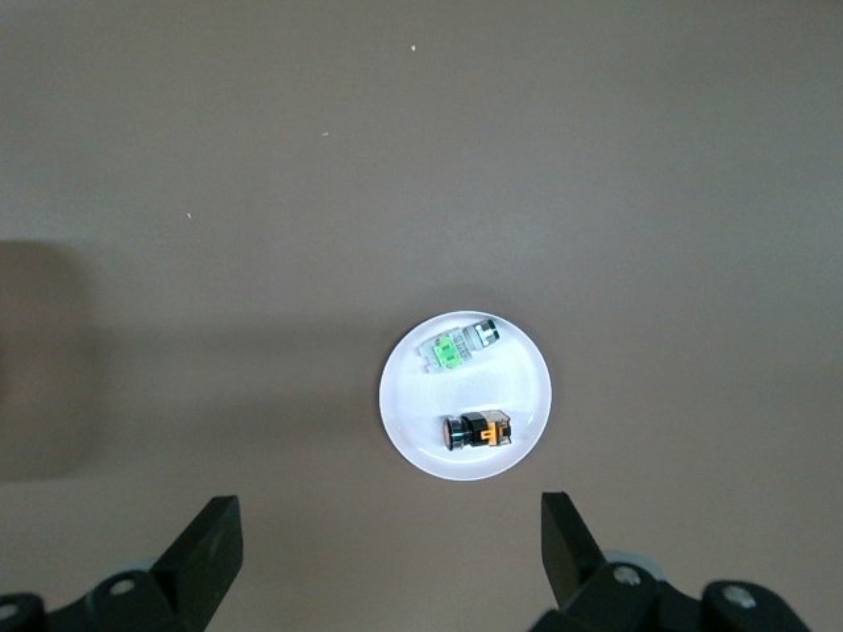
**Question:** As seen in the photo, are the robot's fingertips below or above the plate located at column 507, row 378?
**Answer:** below

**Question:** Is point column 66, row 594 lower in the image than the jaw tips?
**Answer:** yes

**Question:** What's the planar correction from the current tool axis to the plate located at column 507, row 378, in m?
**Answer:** right by 0.106 m, then down by 0.052 m

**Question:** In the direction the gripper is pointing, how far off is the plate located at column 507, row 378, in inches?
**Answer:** 15.4 in

